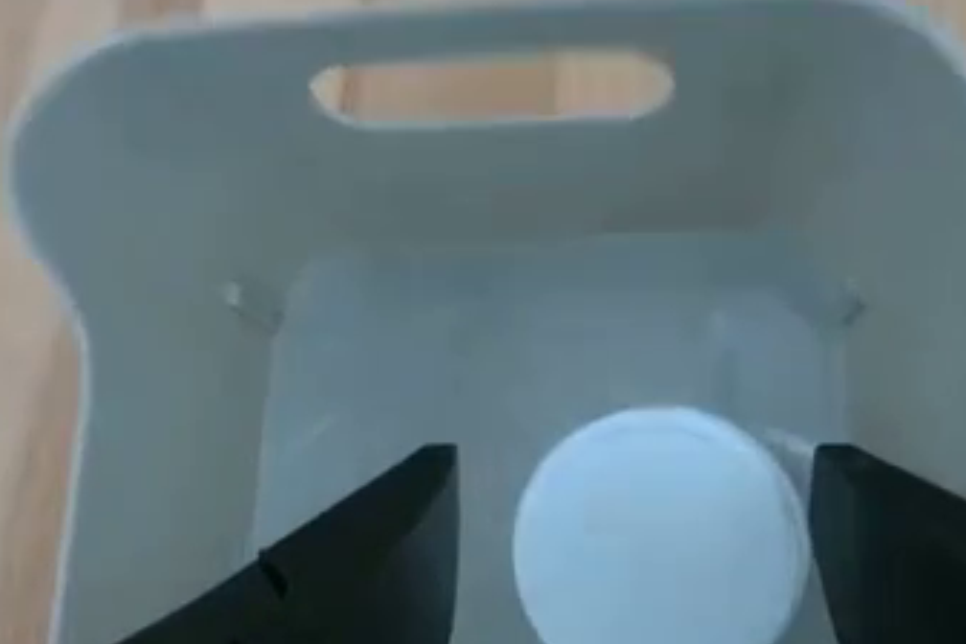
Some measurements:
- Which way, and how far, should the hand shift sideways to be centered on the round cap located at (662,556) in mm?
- Right: 3 mm
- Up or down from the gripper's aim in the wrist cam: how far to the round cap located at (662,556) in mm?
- Down: 5 mm
